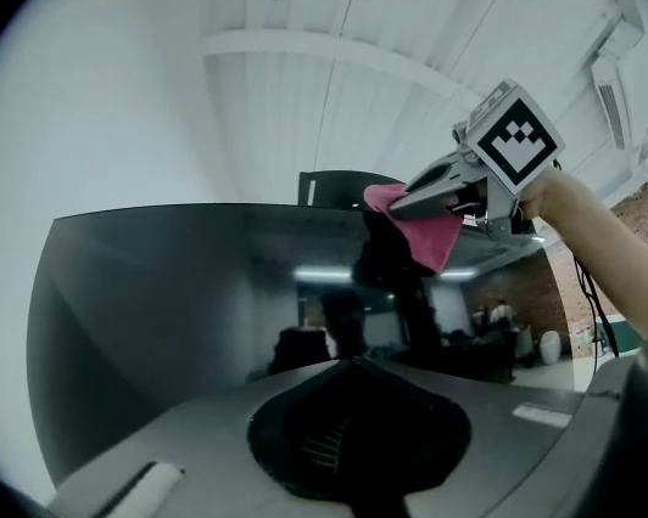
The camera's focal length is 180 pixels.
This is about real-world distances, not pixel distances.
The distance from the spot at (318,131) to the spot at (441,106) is 943 mm.
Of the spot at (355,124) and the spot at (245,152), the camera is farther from the spot at (245,152).
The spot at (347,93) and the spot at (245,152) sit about 927 mm from each other.
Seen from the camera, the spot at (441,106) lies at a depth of 946 mm.
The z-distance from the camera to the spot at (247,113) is 1076 mm.
